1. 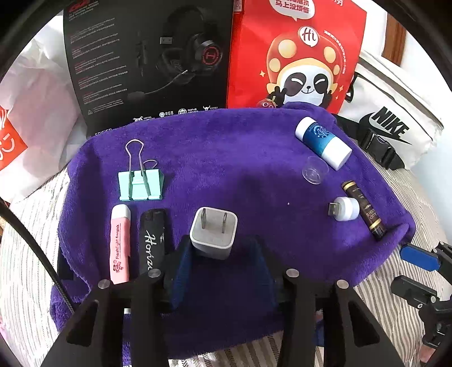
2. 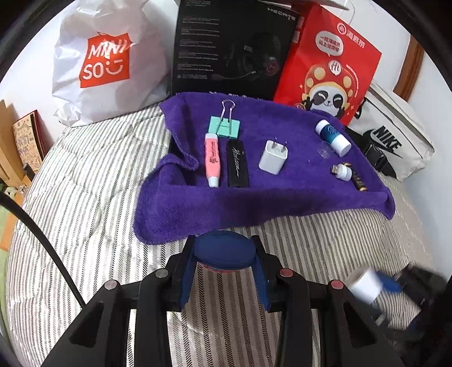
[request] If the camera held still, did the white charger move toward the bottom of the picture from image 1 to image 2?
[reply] No
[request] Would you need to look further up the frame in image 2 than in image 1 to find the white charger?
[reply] Yes
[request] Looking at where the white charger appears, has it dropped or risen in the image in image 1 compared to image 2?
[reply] Dropped
